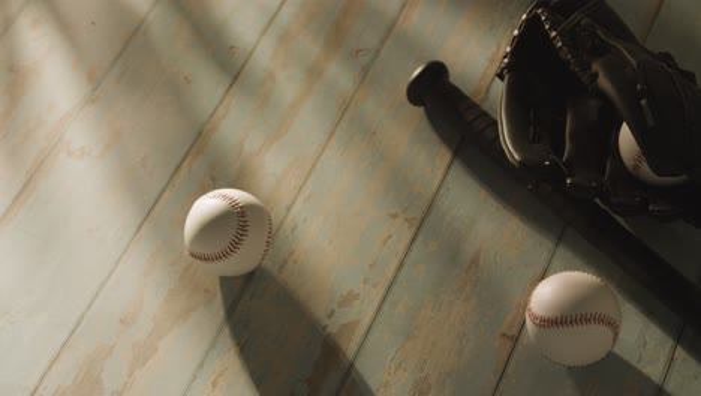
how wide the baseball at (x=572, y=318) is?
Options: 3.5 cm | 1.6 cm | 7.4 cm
7.4 cm

